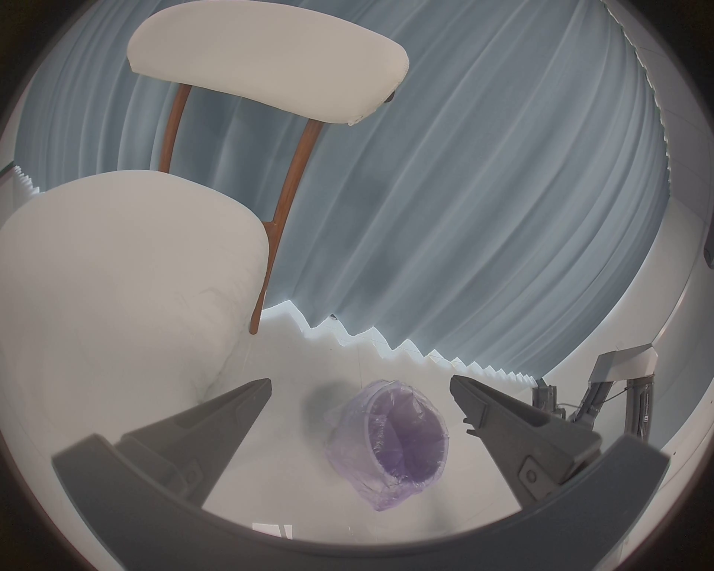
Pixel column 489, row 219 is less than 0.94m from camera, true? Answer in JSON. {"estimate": true}
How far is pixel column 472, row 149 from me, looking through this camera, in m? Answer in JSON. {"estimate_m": 0.393}
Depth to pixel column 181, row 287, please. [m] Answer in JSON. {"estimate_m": 0.121}
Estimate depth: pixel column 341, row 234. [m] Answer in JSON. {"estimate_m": 0.549}
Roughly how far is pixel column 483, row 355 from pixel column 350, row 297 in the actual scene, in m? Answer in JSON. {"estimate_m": 0.920}
